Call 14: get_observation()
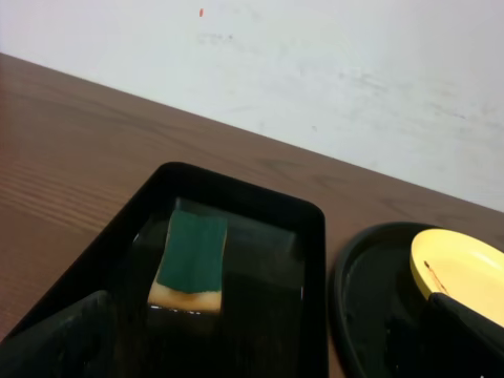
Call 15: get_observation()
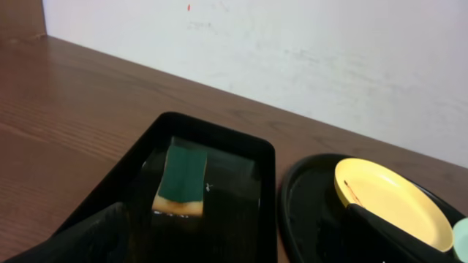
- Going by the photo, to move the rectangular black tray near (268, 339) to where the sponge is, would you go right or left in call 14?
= left
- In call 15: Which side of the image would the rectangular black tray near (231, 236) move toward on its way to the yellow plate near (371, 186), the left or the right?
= right
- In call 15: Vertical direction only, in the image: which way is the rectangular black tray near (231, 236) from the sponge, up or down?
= down
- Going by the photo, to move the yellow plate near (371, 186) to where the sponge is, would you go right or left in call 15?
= left
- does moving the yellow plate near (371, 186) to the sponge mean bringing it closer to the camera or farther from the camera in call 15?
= closer
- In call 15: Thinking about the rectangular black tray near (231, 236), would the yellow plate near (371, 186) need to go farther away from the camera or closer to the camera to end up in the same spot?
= closer
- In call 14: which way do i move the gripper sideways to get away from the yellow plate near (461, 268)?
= left
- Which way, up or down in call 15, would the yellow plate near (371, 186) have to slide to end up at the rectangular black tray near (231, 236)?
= down
